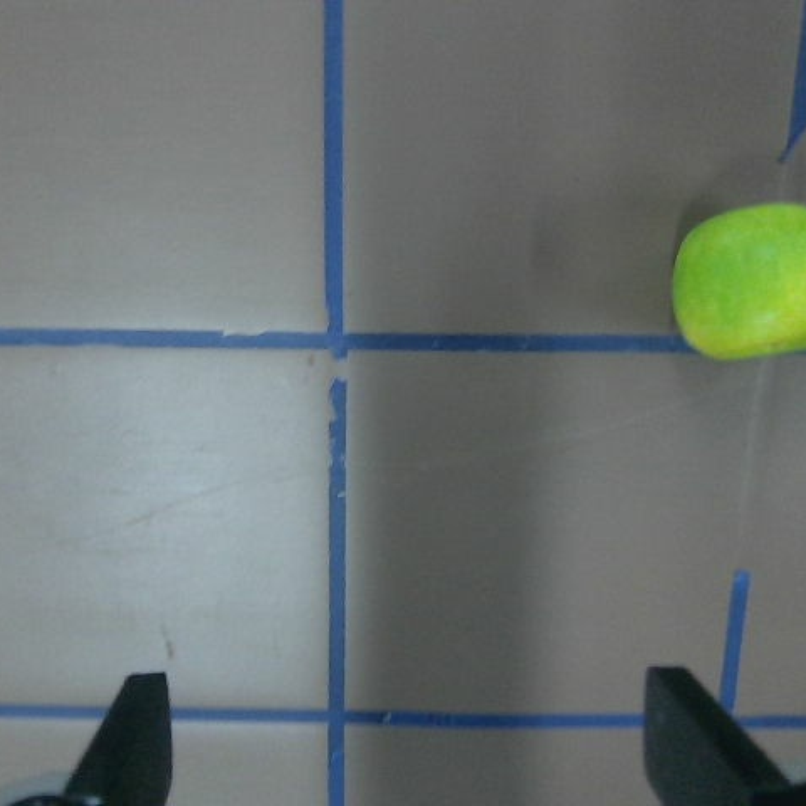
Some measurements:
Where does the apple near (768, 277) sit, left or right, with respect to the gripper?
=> right
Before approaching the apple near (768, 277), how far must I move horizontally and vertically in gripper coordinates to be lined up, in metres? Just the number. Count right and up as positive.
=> 0.184, 0.094
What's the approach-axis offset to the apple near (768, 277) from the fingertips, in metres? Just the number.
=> 0.215
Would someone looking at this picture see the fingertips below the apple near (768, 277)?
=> yes
